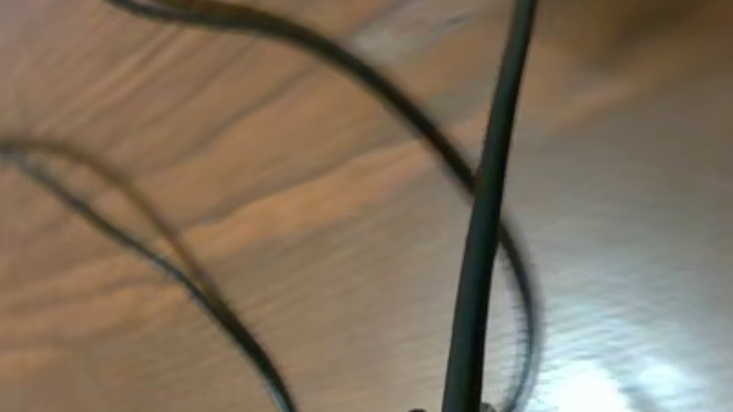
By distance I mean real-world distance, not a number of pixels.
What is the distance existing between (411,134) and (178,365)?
152mm

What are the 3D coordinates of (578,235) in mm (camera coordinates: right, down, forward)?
(62, 9, 168)

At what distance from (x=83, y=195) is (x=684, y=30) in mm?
233

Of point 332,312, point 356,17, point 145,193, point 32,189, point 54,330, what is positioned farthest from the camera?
point 54,330

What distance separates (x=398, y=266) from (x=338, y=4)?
8.5 centimetres

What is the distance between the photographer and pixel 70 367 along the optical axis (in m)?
0.299

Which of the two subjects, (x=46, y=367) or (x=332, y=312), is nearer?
(x=332, y=312)

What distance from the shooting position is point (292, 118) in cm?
20.5

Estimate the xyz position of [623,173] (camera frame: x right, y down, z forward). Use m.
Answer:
(0.071, -0.009, 0.158)

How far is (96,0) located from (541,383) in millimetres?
208

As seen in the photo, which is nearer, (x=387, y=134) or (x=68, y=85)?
(x=387, y=134)

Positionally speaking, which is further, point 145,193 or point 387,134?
point 145,193

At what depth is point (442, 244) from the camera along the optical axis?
0.623 ft

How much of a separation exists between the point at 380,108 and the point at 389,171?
0.020 metres

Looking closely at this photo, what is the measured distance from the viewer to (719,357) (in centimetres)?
15.6

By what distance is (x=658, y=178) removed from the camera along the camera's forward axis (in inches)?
6.07

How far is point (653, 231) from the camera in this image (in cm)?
15.8

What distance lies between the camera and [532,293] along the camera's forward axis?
0.179 m

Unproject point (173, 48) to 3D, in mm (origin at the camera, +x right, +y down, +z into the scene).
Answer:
(-67, -55, 222)

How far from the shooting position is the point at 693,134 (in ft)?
0.485

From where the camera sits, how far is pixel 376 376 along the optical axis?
0.704ft

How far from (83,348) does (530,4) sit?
250mm

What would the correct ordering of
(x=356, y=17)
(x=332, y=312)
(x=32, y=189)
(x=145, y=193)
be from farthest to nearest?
(x=32, y=189) → (x=145, y=193) → (x=332, y=312) → (x=356, y=17)
